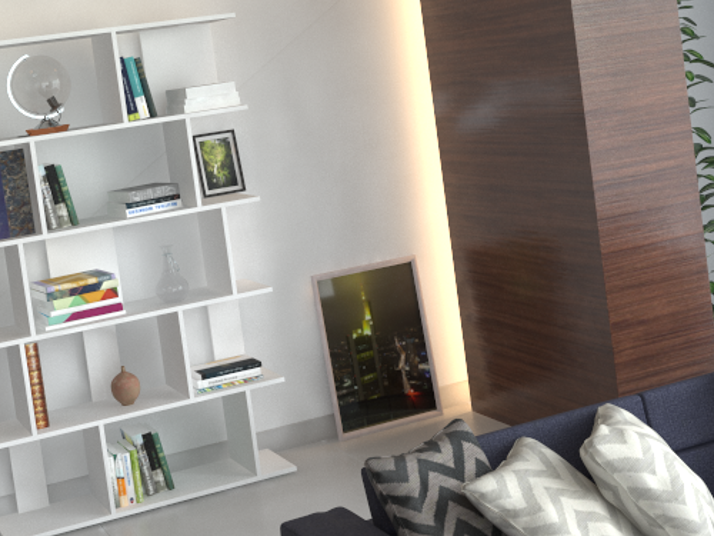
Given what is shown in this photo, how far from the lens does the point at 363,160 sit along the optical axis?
5.41 m

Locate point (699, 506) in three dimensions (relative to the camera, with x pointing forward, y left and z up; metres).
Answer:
(3.10, -0.79, -0.55)

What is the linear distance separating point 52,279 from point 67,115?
64 cm

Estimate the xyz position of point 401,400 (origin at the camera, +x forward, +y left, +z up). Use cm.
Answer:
(553, -19, -56)

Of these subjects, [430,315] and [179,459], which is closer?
[179,459]

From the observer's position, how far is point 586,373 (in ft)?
15.7

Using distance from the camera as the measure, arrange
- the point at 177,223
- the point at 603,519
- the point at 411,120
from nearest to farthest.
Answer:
1. the point at 603,519
2. the point at 177,223
3. the point at 411,120

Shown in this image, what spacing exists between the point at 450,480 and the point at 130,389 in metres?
2.08

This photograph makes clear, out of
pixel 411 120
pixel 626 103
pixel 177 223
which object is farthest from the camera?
pixel 411 120

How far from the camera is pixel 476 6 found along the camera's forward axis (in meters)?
4.94

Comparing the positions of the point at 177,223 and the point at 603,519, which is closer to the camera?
the point at 603,519

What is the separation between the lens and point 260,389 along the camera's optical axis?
530 cm

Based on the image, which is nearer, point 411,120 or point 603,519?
point 603,519

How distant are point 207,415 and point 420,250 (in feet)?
3.85

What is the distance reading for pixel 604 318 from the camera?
15.2ft

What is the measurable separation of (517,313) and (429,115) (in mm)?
984

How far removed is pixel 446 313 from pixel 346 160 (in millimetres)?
834

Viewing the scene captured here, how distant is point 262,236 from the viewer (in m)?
5.24

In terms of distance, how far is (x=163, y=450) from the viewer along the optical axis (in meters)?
5.14

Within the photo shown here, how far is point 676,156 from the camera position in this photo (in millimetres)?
4667

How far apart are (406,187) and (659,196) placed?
123 cm

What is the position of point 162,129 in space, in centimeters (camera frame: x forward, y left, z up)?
(500, 78, 55)

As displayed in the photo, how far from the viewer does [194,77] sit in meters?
5.00
